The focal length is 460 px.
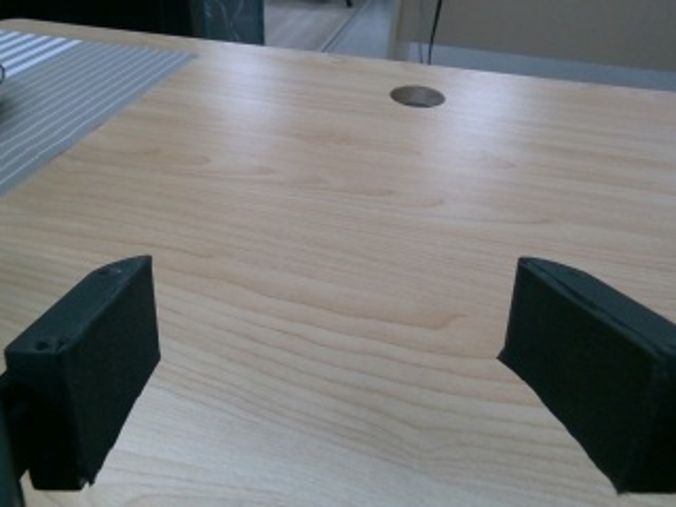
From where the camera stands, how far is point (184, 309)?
22.4 centimetres

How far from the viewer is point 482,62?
5.386 ft

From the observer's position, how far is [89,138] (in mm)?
343

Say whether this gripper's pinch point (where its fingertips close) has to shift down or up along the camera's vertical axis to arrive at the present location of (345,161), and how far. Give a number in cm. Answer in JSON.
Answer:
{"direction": "up", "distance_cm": 7.3}

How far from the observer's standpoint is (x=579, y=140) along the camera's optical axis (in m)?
0.38

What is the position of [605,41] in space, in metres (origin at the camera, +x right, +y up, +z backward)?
(0.775, 0.621, -1.412)

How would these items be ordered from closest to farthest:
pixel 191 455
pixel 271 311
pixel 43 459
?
pixel 43 459 < pixel 191 455 < pixel 271 311

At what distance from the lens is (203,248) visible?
259 mm

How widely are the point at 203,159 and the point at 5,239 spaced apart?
5.45 inches

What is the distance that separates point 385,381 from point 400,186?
0.15 m

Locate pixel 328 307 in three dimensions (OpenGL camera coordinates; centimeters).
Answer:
(-0.5, -2.7, -23.3)

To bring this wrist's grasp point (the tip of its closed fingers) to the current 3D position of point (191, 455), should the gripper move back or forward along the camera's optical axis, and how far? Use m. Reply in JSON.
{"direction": "forward", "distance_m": 0.059}

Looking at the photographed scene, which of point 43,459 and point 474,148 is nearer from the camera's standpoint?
point 43,459

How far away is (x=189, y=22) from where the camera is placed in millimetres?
1392

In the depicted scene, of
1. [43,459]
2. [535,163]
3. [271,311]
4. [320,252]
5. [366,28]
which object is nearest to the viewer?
[43,459]

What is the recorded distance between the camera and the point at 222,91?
16.46 inches

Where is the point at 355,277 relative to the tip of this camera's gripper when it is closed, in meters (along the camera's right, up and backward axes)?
(0.011, -0.007, -0.137)

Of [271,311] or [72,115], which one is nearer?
[271,311]

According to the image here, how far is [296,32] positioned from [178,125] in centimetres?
254.2

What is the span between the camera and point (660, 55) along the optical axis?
140.9cm

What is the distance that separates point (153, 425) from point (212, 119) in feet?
0.89

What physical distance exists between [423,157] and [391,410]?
0.687 feet

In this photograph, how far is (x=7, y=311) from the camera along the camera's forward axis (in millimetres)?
215

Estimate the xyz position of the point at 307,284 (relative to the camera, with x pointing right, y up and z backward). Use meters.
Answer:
(-0.017, -0.016, -0.243)

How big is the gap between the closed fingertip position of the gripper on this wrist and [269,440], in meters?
0.10

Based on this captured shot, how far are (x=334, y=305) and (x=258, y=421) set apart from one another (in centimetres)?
7.2

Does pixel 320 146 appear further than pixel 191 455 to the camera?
Yes
